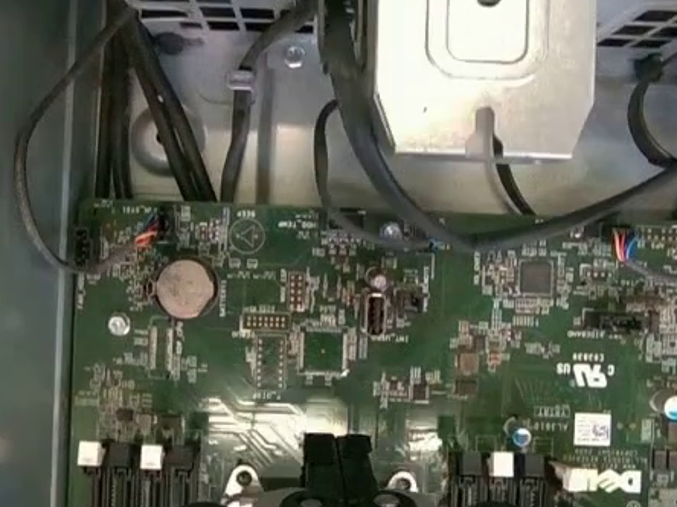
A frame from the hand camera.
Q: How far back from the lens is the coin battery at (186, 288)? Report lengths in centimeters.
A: 20.5cm
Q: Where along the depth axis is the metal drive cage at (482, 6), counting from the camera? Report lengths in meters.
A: 0.132m
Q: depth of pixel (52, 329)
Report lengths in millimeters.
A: 199mm
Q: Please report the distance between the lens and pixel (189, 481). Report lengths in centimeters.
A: 21.1cm
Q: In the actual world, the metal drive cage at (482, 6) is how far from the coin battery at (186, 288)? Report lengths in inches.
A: 5.1in
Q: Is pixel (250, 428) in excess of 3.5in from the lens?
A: Yes
